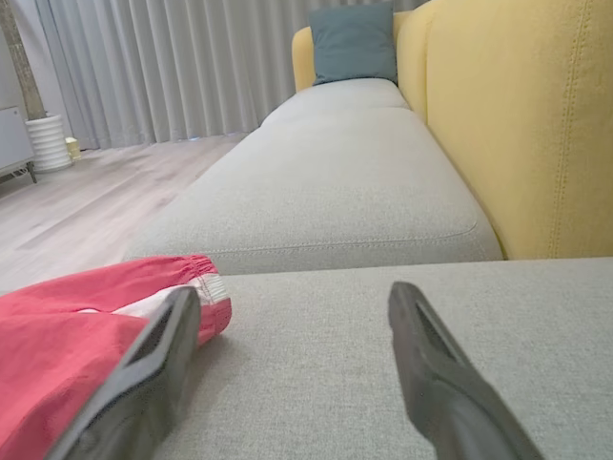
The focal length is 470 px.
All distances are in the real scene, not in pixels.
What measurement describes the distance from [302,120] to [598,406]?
4.231 ft

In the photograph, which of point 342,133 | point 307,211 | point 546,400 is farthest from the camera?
point 342,133

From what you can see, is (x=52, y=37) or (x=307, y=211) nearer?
(x=307, y=211)

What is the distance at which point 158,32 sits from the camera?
3.616 metres

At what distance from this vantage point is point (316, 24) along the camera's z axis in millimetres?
2699

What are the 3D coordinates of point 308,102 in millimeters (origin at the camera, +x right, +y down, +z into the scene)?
(6, -519, 1968)

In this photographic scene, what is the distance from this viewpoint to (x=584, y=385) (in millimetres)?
261

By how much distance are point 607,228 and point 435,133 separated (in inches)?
33.74

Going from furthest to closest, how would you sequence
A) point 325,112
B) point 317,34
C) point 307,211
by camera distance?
point 317,34 → point 325,112 → point 307,211

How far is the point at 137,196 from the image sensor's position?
2.343m

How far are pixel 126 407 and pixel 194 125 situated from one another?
3955 millimetres

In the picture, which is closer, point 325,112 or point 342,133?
point 342,133

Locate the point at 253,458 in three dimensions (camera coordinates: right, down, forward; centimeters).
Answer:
(-2.8, 12.0, 23.7)

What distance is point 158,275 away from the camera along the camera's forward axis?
31.8 cm

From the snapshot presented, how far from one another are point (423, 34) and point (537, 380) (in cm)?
148.1

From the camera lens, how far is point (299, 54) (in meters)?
2.776

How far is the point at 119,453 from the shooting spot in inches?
2.64

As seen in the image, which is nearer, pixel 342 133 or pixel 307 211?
pixel 307 211

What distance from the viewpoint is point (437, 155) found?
3.133 feet

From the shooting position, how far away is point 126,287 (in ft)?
1.006

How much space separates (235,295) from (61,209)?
85.56 inches

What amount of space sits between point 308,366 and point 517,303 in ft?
0.548

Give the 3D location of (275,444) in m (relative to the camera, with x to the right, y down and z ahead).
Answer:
(-0.016, 0.115, 0.244)
